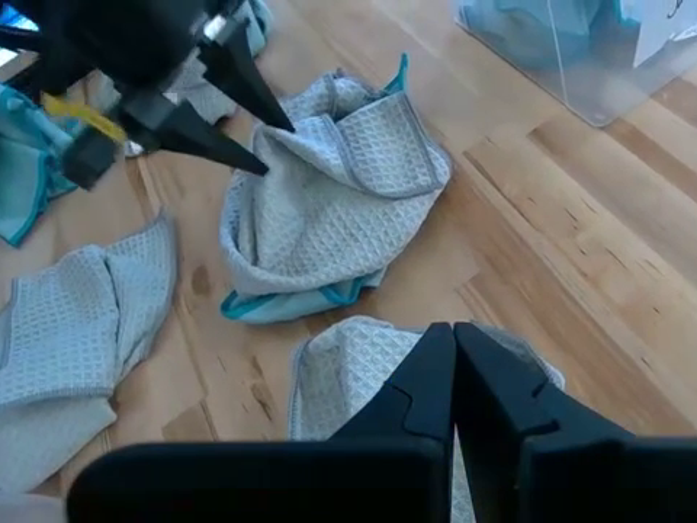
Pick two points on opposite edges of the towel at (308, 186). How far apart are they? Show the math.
True size ≈ 18.6 cm
Opposite edges: (224, 202), (449, 161)
Apparent size = √((449 - 224)² + (202 - 161)²) = 229 px
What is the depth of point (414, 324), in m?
0.329
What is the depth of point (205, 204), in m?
0.448
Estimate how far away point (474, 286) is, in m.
0.328
